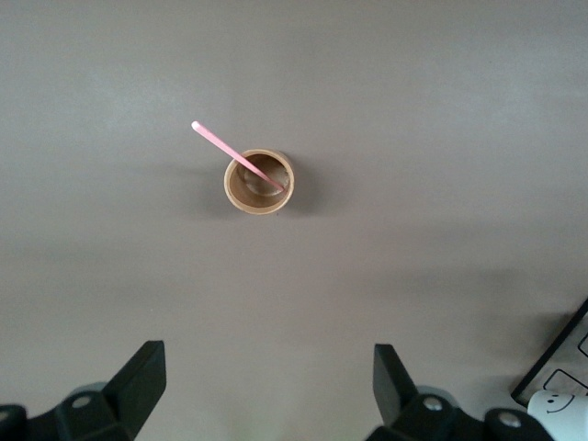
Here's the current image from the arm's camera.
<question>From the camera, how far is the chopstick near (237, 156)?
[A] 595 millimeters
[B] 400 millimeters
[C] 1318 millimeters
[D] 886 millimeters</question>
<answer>[B]</answer>
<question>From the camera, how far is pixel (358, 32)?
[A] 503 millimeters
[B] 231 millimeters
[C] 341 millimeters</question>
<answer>[A]</answer>
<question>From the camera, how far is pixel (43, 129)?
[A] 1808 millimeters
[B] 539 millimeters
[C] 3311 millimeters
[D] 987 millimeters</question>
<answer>[B]</answer>
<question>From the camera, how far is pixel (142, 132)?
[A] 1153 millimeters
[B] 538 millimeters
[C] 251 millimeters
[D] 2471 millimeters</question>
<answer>[B]</answer>
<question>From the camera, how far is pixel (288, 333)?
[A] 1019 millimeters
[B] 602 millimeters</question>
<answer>[B]</answer>
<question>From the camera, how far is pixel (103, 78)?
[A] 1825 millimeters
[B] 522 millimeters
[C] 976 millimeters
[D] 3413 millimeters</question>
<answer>[B]</answer>
